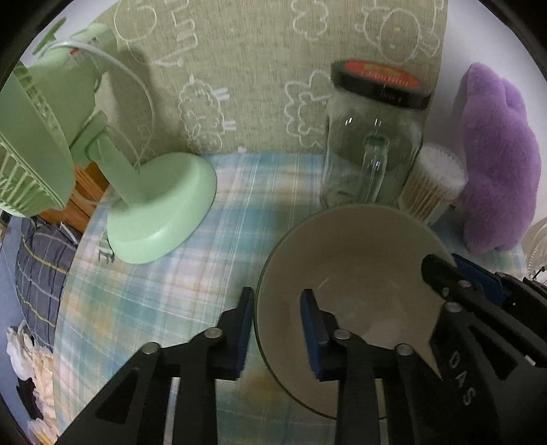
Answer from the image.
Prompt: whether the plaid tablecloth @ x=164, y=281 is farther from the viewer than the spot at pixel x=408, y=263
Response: Yes

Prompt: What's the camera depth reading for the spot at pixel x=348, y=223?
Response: 12.7 centimeters

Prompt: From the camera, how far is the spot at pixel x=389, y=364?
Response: 5.9 centimeters

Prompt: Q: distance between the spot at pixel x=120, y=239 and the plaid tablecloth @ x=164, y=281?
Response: 8.5 centimeters

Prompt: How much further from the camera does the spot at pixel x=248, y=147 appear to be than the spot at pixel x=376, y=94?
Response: 18.5 centimeters

